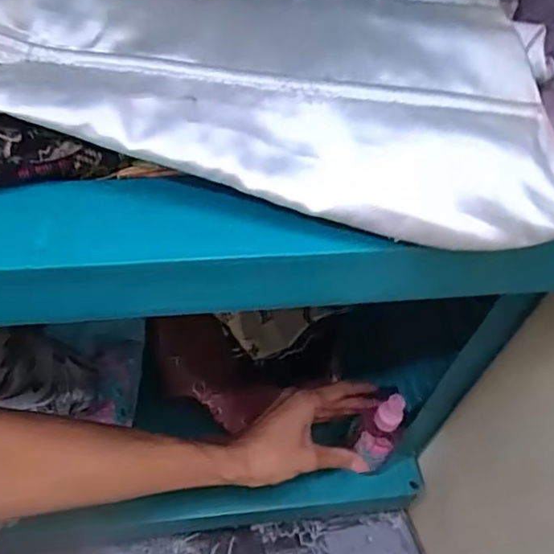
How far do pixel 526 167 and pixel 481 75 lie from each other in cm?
4.9

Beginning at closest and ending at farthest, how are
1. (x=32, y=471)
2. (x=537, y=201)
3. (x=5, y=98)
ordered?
(x=5, y=98)
(x=537, y=201)
(x=32, y=471)

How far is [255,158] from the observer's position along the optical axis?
0.841 feet

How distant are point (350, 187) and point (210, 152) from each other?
66mm

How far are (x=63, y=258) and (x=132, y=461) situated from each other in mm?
256

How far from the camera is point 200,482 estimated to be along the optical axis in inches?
19.64

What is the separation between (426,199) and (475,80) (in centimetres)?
6.4

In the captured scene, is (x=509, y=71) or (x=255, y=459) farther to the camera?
(x=255, y=459)

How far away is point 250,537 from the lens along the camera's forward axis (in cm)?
63.0

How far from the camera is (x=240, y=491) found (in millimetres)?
581

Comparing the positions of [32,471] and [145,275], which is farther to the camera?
[32,471]

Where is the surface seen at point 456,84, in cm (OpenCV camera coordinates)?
(8.4, -9.1, 26.9)

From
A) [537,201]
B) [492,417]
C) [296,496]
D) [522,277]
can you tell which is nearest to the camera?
[537,201]

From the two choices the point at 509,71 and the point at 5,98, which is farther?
the point at 509,71

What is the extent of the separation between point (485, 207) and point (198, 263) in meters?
0.133

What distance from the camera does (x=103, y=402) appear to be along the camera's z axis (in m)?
0.569

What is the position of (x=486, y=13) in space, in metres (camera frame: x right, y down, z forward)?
(0.103, -0.131, 0.280)

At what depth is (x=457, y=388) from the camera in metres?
0.512

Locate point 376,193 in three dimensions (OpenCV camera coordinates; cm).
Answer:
(4.5, -3.8, 25.9)

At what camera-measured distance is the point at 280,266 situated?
27.2 centimetres

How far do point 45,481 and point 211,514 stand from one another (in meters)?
0.223

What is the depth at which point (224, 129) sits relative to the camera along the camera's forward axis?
0.253 metres

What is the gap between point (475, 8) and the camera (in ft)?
0.926
